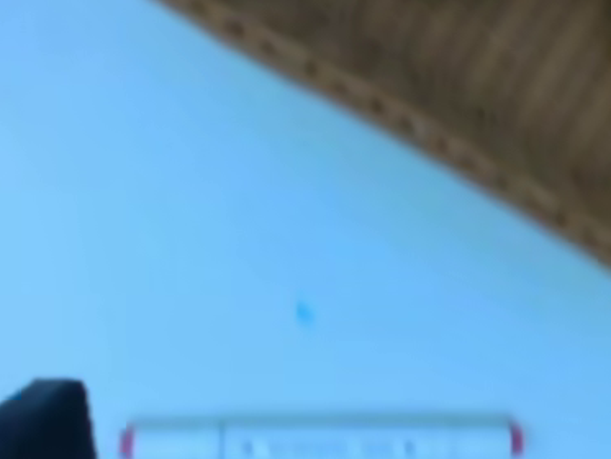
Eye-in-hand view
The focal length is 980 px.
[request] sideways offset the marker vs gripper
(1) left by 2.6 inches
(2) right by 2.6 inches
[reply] 1
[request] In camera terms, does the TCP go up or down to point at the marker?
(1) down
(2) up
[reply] 1
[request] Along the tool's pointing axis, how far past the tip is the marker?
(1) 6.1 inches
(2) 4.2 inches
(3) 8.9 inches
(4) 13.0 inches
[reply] 3
